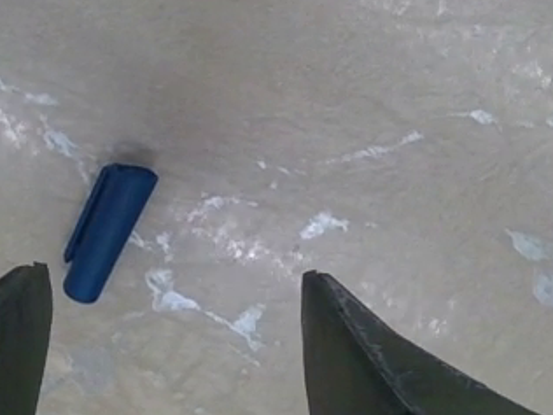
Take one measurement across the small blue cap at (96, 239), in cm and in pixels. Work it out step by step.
Real span ≈ 4.1 cm
Opposite edges: (67, 295), (135, 165)
Apparent span = √((135 - 67)² + (295 - 165)²) = 147 px
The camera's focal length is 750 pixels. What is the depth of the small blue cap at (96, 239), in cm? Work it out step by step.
Distance from the camera = focal length × real span / apparent span = 750 × 4.1 / 147 = 20.9 cm
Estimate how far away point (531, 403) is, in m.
0.232
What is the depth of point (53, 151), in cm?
20.2
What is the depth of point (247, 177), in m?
0.205
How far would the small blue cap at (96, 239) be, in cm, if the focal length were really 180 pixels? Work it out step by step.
Distance from the camera = focal length × real span / apparent span = 180 × 4.1 / 147 = 5.0 cm
